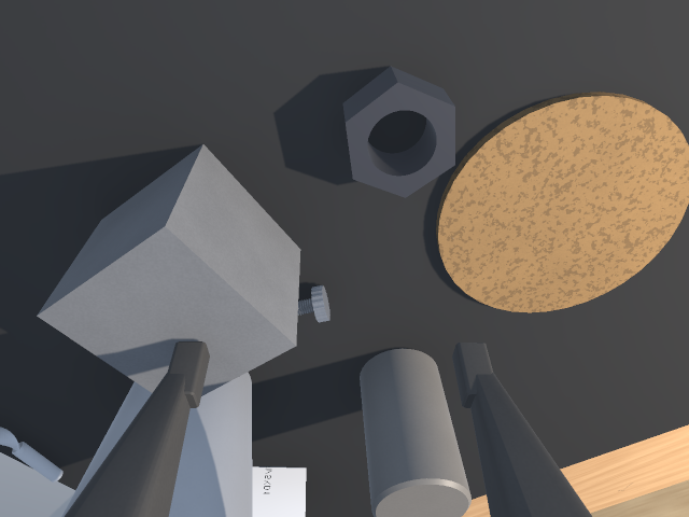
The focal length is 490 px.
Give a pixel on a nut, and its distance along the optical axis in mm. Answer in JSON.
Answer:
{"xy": [412, 159], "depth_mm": 159}

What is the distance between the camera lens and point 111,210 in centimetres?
17.4

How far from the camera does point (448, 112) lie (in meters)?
0.141

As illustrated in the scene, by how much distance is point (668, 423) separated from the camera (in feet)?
0.882

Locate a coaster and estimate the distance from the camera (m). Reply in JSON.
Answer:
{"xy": [563, 201], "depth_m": 0.176}

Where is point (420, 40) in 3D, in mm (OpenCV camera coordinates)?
(23, -65, 146)

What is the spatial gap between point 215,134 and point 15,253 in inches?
3.68

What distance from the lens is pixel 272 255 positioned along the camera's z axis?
164 millimetres

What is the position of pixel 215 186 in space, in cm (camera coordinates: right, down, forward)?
(-4.1, -2.3, 15.4)

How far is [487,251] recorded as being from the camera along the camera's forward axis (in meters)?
0.188

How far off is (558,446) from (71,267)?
263 mm

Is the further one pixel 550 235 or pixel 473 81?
pixel 550 235

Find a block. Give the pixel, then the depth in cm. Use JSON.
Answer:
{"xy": [183, 279], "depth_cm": 13.0}

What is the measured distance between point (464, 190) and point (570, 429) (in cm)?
17.2

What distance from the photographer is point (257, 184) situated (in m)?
0.171

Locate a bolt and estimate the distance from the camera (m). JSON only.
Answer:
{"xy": [315, 304], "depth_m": 0.189}

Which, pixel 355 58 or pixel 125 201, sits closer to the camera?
pixel 355 58

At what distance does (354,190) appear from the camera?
174 mm

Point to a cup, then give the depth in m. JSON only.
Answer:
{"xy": [205, 451], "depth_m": 0.174}

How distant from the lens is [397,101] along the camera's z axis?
0.456 feet

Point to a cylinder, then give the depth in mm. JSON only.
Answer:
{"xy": [410, 438], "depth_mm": 185}

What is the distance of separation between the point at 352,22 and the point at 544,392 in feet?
0.653

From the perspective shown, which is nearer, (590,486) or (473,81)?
(473,81)
